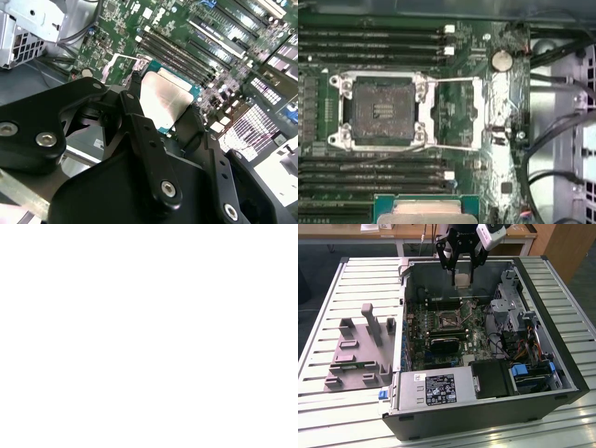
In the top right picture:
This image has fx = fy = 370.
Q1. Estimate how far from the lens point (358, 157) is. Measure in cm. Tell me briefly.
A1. Relative to the camera, point (358, 157) sits at a depth of 33.7 centimeters.

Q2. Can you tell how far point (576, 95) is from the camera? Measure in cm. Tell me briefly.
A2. The range from the camera to point (576, 95) is 39.3 centimeters.

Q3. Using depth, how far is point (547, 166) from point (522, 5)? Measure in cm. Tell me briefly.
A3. Point (522, 5) lies at a distance from point (547, 166) of about 16.9 centimeters.

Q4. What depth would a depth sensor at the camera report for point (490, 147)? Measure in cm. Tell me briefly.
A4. The camera sees point (490, 147) at a depth of 36.3 centimeters.

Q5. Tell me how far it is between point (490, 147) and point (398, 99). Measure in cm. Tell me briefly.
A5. In the real scene, point (490, 147) and point (398, 99) are separated by 10.2 centimeters, point to point.

